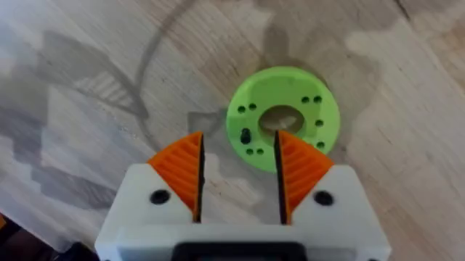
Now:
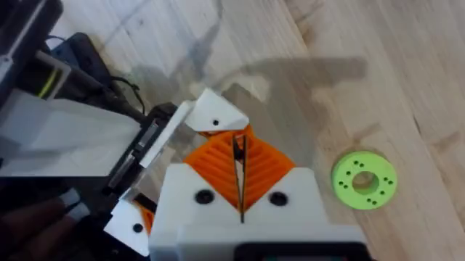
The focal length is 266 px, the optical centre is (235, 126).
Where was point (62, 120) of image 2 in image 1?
out of view
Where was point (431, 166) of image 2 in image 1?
[445, 81]
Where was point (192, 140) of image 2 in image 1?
[42, 144]
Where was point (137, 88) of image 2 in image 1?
out of view
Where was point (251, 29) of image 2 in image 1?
out of view
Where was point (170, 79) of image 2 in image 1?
out of view
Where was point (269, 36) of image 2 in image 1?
out of view
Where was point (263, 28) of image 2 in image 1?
out of view
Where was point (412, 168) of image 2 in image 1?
[407, 95]
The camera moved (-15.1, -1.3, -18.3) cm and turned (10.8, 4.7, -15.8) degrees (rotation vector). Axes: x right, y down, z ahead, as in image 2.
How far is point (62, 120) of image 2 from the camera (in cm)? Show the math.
Same point in image 1: out of view, so can't triangulate
Depth ~ 17.8 cm
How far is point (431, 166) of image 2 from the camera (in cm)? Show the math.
Same point in image 1: (445, 81)
Lens distortion: small
Corrected for the turn = (445, 81) rotated by (-10.8, -4.7, 15.8) degrees = (410, 185)
Shift in x = 410 - 431 = -21 px
Pixels from centre = 410 - 235 = 175 px
Depth = (focal length * move right - pixels from centre * move ahead) / shift = (266 * (-15.1) - 175 * (-18.3)) / (-21) = (-4016.6 - (-3202.5)) / (-21) = -814.1 / (-21) = 38.8 cm
